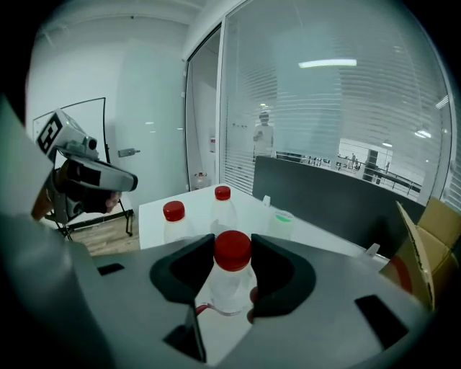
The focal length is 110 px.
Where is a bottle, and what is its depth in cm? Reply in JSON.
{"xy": [223, 209], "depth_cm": 21.3}
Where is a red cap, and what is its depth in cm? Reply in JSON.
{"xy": [233, 245], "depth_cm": 9.8}
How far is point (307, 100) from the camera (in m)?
0.356
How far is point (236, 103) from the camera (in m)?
0.648
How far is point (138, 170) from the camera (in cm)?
107.9
